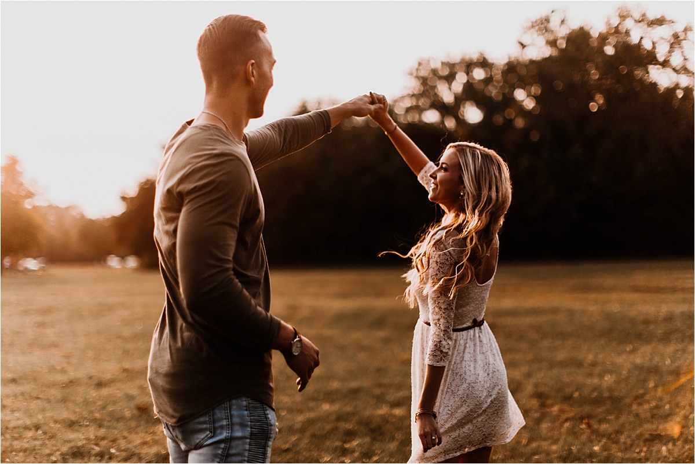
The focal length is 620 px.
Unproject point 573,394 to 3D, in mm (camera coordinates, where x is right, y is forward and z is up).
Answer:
(2399, 6598, -1720)

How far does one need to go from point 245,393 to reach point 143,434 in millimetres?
3896

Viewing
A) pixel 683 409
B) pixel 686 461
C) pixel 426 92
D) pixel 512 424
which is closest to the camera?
pixel 512 424

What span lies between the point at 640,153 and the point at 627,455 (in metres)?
6.33

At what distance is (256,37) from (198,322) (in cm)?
89

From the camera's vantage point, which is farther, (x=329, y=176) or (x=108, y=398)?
(x=329, y=176)

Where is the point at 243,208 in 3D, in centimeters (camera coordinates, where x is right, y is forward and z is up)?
(-29, 171, 6)

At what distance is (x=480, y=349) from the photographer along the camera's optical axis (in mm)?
2832

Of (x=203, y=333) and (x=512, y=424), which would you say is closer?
(x=203, y=333)

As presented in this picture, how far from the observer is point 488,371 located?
9.26 ft

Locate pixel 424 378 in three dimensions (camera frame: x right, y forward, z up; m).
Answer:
(0.36, 2.88, -0.68)

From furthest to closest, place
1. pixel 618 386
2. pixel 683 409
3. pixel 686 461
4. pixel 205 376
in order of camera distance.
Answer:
1. pixel 618 386
2. pixel 683 409
3. pixel 686 461
4. pixel 205 376

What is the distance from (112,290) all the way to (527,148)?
16797mm

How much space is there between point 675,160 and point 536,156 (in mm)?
15422

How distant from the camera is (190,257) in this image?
1636mm

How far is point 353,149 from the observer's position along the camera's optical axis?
122 ft

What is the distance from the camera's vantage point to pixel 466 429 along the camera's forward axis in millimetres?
2783

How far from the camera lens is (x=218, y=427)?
180 cm

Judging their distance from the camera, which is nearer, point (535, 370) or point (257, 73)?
point (257, 73)

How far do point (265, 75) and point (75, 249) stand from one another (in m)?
41.7

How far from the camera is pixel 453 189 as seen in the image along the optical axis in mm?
2812

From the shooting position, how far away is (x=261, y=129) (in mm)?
2598

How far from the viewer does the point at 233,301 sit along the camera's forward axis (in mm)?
1671
